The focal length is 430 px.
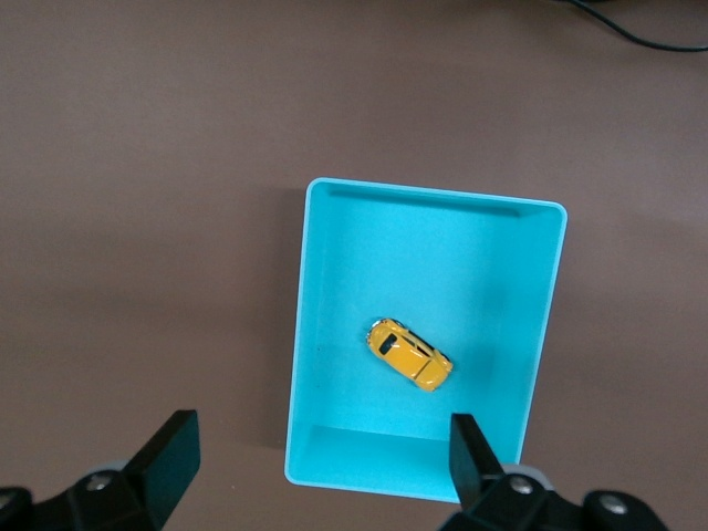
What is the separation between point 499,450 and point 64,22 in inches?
26.96

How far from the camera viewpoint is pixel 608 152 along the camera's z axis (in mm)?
482

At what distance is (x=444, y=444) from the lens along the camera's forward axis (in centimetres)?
53.6

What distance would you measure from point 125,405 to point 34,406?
0.12 meters

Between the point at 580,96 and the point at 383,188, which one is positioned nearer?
the point at 383,188

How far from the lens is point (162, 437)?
0.421ft

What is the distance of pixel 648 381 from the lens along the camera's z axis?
1.708 feet

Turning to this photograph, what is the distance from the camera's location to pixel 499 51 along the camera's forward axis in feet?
1.54

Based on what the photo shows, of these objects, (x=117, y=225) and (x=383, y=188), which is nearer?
(x=383, y=188)

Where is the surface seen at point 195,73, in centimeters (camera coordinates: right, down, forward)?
(-18.5, -22.1, 48.6)

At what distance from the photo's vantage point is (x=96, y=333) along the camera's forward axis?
0.54 meters

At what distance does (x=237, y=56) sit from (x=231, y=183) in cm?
14.1

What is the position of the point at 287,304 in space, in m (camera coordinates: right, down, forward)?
(-0.085, 0.046, 0.524)

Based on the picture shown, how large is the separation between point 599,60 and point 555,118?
76 mm

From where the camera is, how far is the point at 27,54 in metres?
0.49

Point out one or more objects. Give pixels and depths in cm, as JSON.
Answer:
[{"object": "yellow beetle car", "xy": [409, 355], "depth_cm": 49.3}, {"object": "turquoise bin", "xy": [470, 271], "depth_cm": 50.8}]

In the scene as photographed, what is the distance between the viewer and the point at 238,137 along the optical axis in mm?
495

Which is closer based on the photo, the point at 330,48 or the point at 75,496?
the point at 75,496
